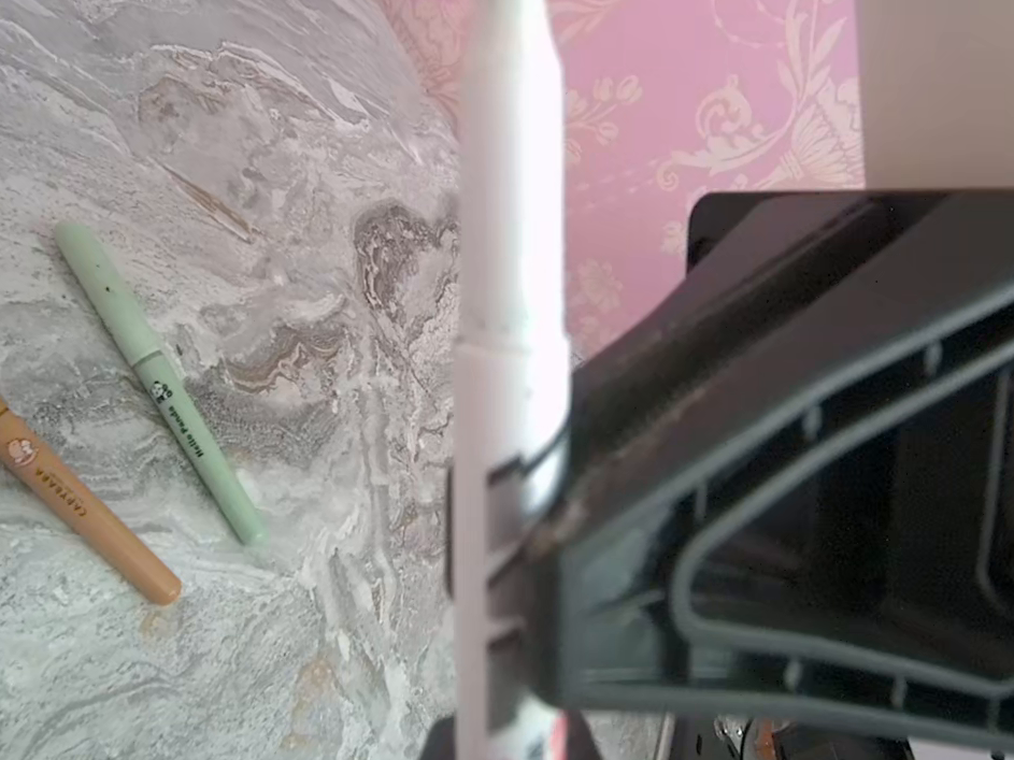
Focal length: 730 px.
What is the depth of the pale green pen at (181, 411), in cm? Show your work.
Physical span ≈ 13.7 cm
Opposite edges: (65, 224), (260, 538)
Span in pixels = √((260 - 65)² + (538 - 224)²) = 370 px
Depth = focal length × physical span / span in pixels = 730 × 13.7 / 370 = 27.0 cm
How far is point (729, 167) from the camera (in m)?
0.642
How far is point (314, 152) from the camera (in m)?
0.457
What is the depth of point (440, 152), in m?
0.602
